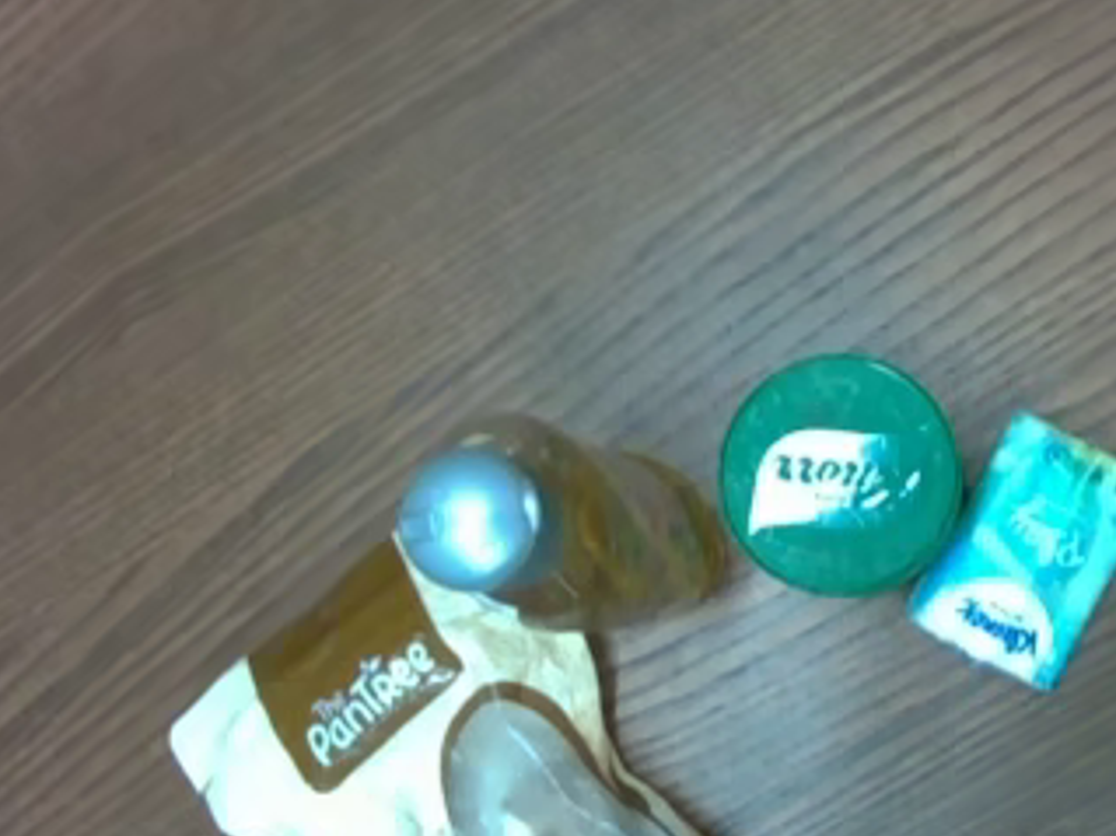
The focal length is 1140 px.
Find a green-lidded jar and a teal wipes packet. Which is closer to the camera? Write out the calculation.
Green-lidded jar: pixel (844, 480), depth ≈ 29.9 cm
Teal wipes packet: pixel (1005, 596), depth ≈ 35.2 cm
Comparison: 29.9 < 35.2
Closer: green-lidded jar
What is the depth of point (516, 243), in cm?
41.0
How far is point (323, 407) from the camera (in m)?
0.42
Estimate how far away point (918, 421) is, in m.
0.30
